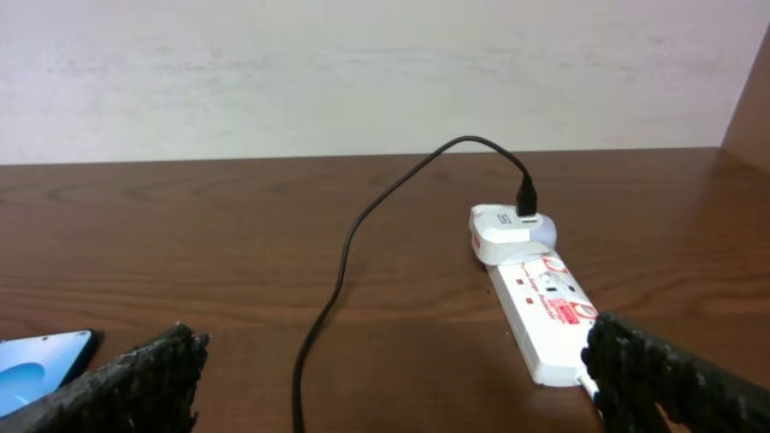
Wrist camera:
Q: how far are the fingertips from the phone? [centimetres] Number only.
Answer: 32.2
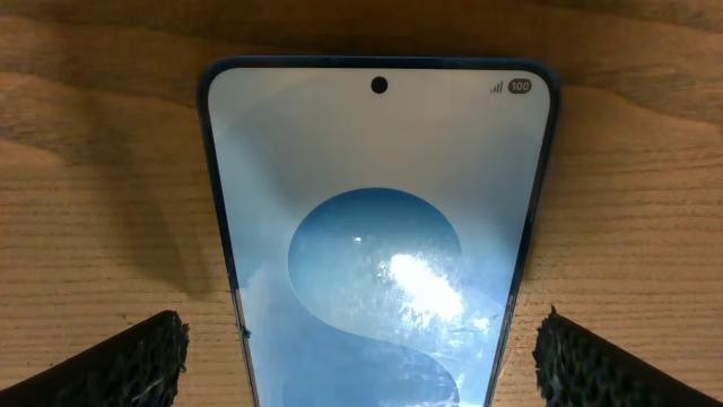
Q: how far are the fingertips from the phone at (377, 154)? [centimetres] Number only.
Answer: 4.7
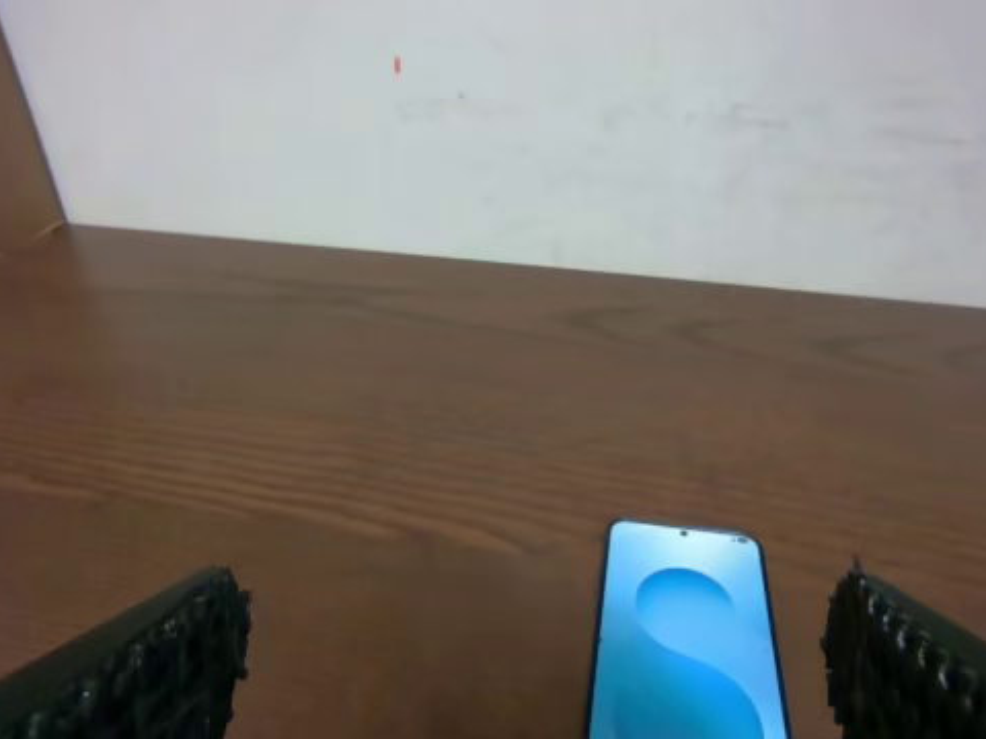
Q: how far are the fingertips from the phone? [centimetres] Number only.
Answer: 19.9
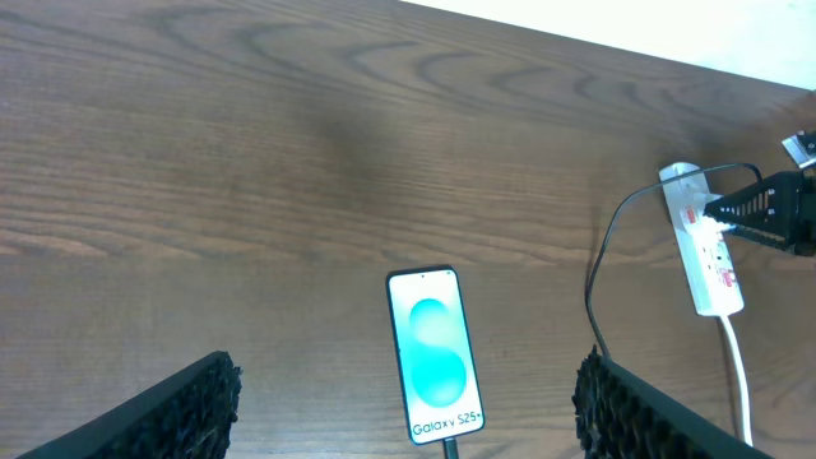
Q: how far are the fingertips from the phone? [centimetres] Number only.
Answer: 31.7
